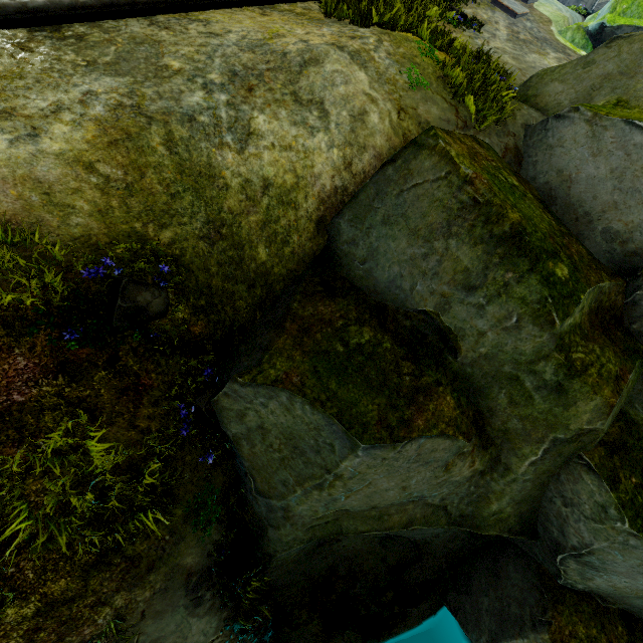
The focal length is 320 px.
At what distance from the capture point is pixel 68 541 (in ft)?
10.1

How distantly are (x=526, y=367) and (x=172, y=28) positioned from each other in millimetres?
7429

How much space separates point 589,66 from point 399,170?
5246 mm

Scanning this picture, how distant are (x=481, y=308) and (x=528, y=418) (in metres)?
1.55

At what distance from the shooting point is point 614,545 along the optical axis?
3.95 m

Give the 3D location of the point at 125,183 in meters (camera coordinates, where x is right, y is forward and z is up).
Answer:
(-2.40, 3.93, 1.69)

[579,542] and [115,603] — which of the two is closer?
[115,603]

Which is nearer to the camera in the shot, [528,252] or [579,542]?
[528,252]

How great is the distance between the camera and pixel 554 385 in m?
3.88

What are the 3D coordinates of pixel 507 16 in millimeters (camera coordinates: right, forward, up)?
(6118, 10555, 10010)

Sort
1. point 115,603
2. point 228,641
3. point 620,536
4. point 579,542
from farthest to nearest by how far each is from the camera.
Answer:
1. point 228,641
2. point 579,542
3. point 620,536
4. point 115,603

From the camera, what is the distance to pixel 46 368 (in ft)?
10.2

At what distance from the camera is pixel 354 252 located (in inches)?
191

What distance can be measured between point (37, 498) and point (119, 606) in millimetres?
1635

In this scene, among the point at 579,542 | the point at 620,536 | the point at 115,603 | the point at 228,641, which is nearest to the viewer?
the point at 115,603

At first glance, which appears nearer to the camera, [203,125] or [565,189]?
[203,125]

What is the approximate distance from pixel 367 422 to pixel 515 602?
5.17 m

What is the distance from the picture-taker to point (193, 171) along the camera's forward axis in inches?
170

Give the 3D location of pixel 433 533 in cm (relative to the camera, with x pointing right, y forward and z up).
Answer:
(222, 637, -421)

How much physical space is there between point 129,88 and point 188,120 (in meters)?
0.90

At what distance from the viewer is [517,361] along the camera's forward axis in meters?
3.89

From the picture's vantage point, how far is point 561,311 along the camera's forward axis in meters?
3.55

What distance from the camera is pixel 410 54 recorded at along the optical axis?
230 inches
